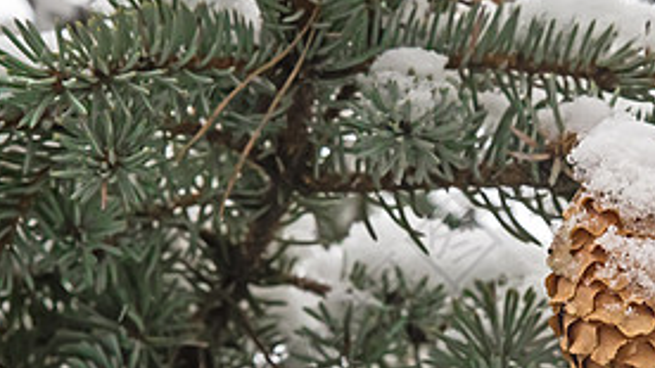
How far is it from the small cone seen at <622, 333> over to the brown twig seen at <266, 119>? A rough figure will do. Say it as you would aloud.
Answer:
twelve centimetres
The spot at <622, 233> closer than the spot at <210, 184>?
Answer:
yes
Hey, which is nearer the camera, the spot at <392, 257> or the small cone seen at <622, 333>?
Answer:
the small cone seen at <622, 333>
Checking: how far is the brown twig seen at <266, 119> from my camera right now? A rough figure will do. Say it as you would aloud.
Answer:
forty-five centimetres
I want to know how far the spot at <516, 150> is from the camera. A rough figure will do. Say it as you would aloud.
Answer:
forty-seven centimetres
